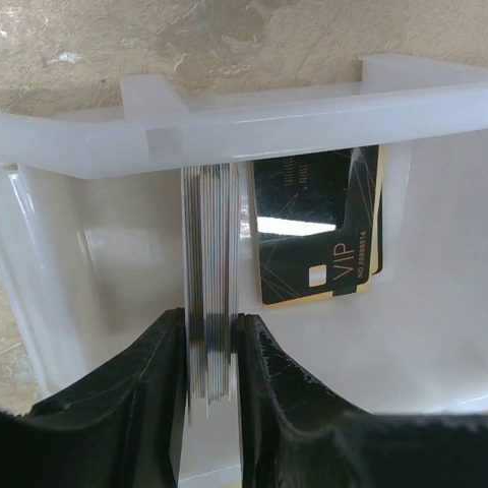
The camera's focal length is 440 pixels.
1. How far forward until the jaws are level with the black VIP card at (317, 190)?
It's 5.3 cm.
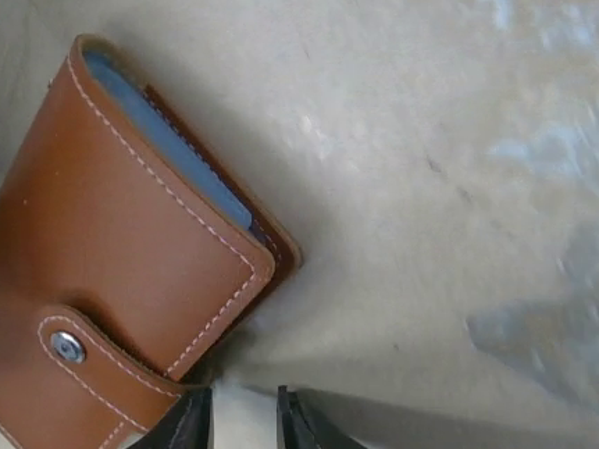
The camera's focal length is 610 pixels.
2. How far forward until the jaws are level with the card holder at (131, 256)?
It's 1.2 cm.
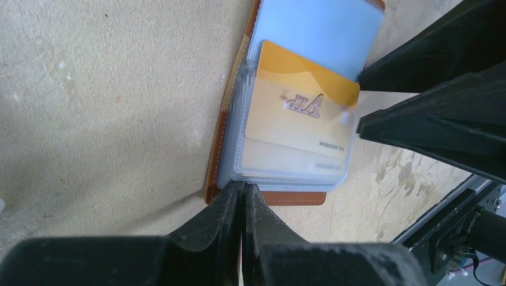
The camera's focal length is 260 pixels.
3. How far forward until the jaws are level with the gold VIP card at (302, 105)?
It's 4.0 cm.
